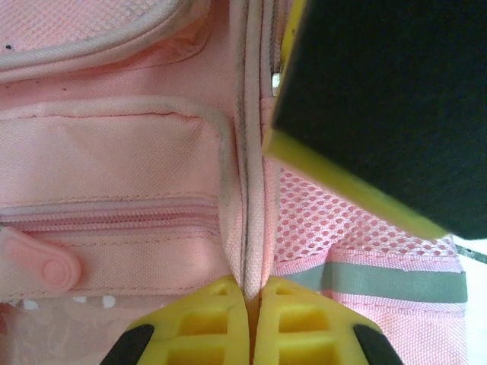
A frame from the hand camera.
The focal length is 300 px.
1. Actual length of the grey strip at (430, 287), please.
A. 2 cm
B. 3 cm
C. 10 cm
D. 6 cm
D
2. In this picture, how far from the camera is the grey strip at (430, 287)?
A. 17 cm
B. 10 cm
B
